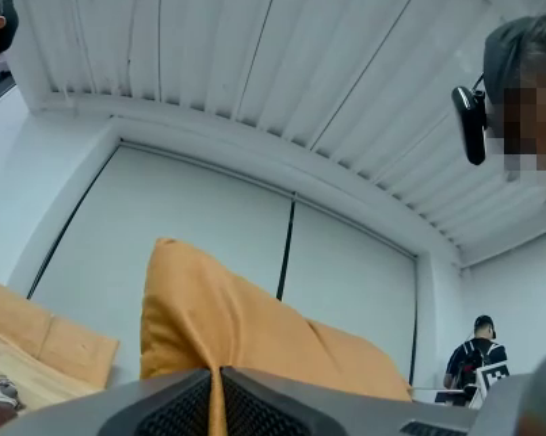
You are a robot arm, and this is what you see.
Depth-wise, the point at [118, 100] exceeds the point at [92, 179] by 0.21 metres.
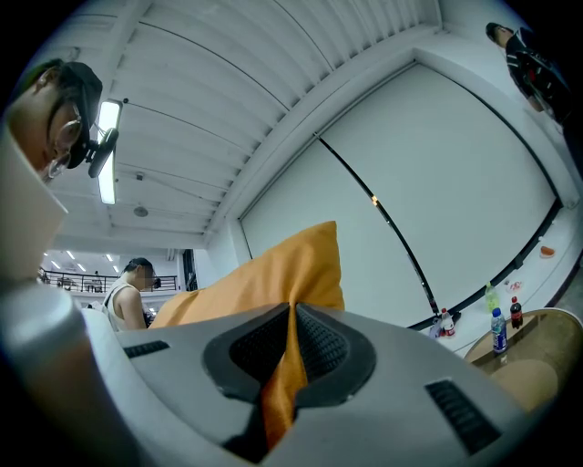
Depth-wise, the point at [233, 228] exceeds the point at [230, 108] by 1.05 metres.
